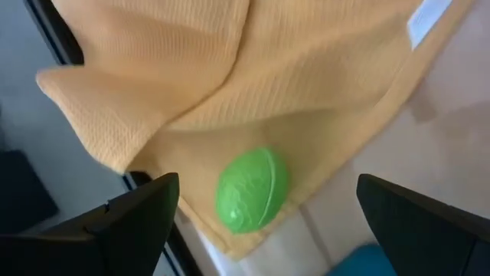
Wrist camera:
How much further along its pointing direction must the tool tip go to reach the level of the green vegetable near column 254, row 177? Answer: 4.3 centimetres
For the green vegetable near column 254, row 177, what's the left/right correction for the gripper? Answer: left 0.6 centimetres
